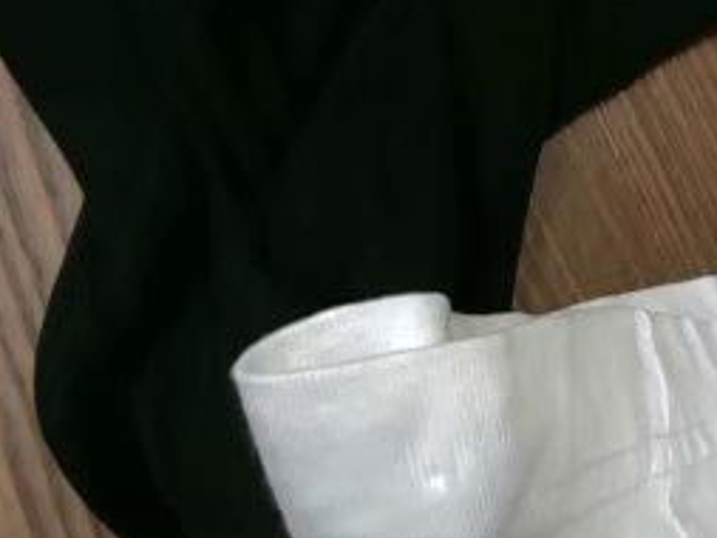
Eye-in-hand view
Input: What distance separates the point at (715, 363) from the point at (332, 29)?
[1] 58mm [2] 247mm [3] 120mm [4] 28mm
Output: 3
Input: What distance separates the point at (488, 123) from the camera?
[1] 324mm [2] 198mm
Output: 2
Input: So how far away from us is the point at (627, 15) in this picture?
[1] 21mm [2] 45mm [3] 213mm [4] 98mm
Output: 3
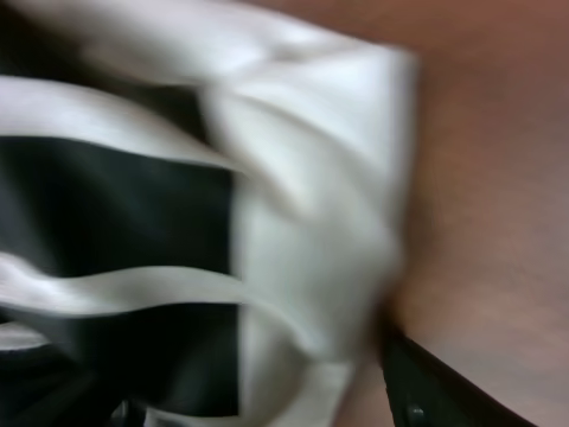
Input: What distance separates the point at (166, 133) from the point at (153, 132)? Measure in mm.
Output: 3mm
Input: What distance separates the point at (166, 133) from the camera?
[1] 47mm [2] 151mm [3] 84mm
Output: 3
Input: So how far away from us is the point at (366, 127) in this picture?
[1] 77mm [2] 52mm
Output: 1
